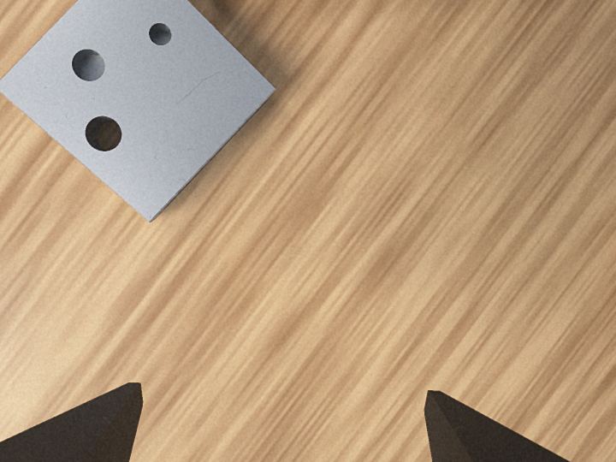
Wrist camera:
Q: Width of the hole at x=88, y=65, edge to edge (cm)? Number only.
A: 1.0
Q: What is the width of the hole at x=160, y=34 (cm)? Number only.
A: 0.7
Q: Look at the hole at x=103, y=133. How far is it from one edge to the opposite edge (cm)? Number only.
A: 1.1
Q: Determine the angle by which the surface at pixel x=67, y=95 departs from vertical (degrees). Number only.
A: 90
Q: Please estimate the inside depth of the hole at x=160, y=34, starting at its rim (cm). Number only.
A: 1.0
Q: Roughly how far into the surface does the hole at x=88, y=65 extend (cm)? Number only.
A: 0.8
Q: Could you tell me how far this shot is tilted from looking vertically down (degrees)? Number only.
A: 12
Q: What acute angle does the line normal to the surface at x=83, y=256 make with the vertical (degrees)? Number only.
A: 0
